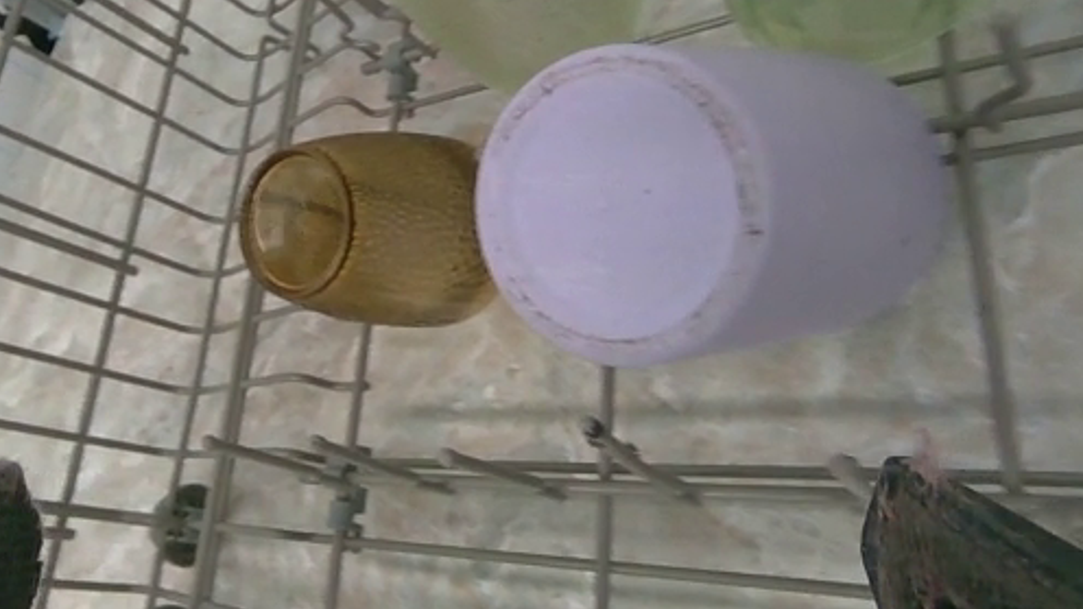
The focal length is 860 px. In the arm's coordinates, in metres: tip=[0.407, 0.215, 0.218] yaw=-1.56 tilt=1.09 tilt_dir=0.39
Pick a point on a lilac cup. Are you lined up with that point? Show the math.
Lilac cup: at (686, 206)
Going straight down, the gripper lands at: (879, 605)
Error right in the picture: about 0.015 m, ignoring height (the point only appears left of the landing spot because of the viewpoint)
Error up in the picture: about 0.055 m
Picture right, in the arm's axes = (cos(yaw), sin(yaw)) = (cos(-1.56), sin(-1.56)) = (0.011, -1.000)
Picture up, in the arm's axes = (-sin(yaw), cos(yaw)) = (1.000, 0.011)
Move = error right * picture right + error up * picture up = 0.015 * (0.011, -1.000) + 0.055 * (1.000, 0.011) = (0.055, -0.014) m
Target = tip + move = (0.407, 0.215) + (0.055, -0.014) = (0.462, 0.201) m
Distance to move = sqrt(0.055^2 + (-0.014)^2) = 0.057 m
Lined up (within 0.02 m)? 0.057 >= 0.02, so no
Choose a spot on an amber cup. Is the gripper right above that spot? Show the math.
Amber cup: at (359, 228)
Going straight down, the gripper lands at: (879, 605)
Error right in the picture: about -0.098 m
Error up in the picture: about 0.102 m
Picture right, in the arm's axes = (cos(yaw), sin(yaw)) = (cos(-1.56), sin(-1.56)) = (0.011, -1.000)
Picture up, in the arm's axes = (-sin(yaw), cos(yaw)) = (1.000, 0.011)
Move = error right * picture right + error up * picture up = -0.098 * (0.011, -1.000) + 0.102 * (1.000, 0.011) = (0.101, 0.099) m
Target = tip + move = (0.407, 0.215) + (0.101, 0.099) = (0.508, 0.314) m
Distance to move = sqrt(0.101^2 + 0.099^2) = 0.141 m
Lined up (within 0.02 m)? 0.141 >= 0.02, so no
